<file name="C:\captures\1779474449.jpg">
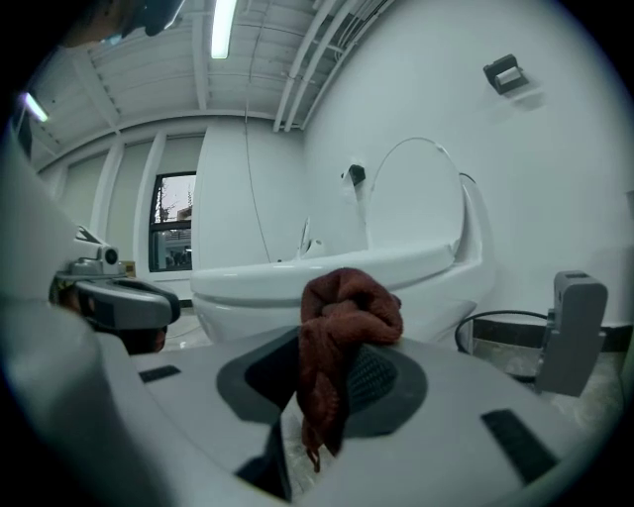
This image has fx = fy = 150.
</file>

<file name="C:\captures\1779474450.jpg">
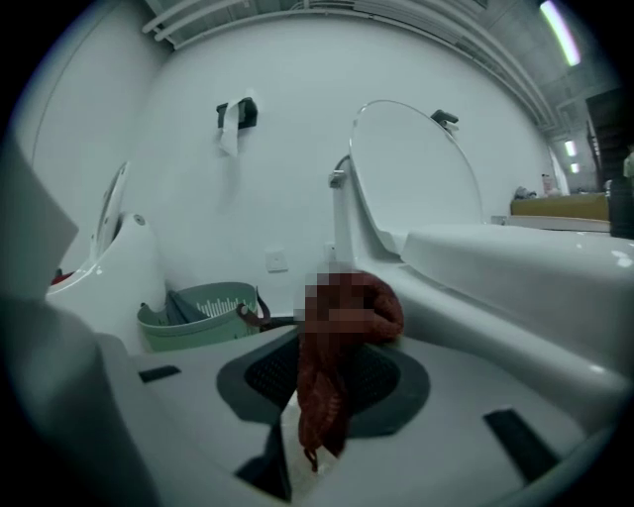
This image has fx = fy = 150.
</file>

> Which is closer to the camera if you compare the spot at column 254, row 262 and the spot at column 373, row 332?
spot at column 373, row 332
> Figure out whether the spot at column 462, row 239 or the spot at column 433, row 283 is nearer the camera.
spot at column 462, row 239
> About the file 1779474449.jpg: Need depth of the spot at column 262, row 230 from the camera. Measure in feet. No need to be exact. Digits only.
6
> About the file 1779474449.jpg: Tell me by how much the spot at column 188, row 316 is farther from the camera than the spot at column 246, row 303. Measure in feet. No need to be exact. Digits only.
3
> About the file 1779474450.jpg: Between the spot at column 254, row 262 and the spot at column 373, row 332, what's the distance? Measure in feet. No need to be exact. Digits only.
2
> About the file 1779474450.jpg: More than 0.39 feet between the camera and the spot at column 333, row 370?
No
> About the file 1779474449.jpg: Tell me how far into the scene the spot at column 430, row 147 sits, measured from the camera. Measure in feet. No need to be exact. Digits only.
1
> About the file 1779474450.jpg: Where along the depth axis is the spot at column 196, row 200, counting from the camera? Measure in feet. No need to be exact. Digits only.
2
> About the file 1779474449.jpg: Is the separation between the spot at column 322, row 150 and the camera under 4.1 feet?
No
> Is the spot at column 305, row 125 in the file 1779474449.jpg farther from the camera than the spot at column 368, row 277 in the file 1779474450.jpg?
Yes
